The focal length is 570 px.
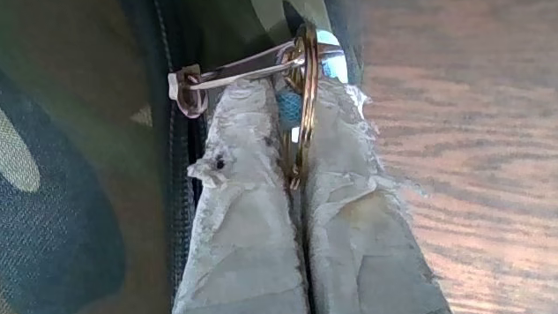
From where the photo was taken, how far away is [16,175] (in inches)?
7.04

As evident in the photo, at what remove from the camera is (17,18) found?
0.148 meters

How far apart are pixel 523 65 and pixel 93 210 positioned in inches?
7.72

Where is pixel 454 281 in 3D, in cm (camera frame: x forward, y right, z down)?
(33.0, 9.8, 7.0)

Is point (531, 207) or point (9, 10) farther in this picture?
point (531, 207)

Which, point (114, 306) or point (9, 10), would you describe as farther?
point (114, 306)

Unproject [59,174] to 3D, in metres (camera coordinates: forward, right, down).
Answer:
(0.171, -0.068, 0.005)

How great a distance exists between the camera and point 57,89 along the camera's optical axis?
0.507 ft

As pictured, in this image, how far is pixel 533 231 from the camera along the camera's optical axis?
0.971 ft

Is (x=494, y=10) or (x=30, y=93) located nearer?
(x=30, y=93)

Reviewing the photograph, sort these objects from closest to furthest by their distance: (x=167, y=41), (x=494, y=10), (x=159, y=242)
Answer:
(x=167, y=41) < (x=159, y=242) < (x=494, y=10)

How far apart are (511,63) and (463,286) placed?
133mm

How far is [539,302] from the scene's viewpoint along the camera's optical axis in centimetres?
31.3

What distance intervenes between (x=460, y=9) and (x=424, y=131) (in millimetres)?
65

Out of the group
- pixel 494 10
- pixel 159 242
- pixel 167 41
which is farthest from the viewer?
pixel 494 10

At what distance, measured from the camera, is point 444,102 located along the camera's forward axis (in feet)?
0.927

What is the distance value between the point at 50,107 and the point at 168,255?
0.056 metres

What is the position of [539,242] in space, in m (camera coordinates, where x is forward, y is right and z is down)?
(0.297, 0.131, 0.042)

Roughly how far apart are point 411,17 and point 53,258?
0.620ft

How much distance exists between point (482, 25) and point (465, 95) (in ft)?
0.115

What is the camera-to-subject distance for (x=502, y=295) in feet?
1.052

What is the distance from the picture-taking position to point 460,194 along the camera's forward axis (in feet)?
0.993

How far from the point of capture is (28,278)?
0.667ft
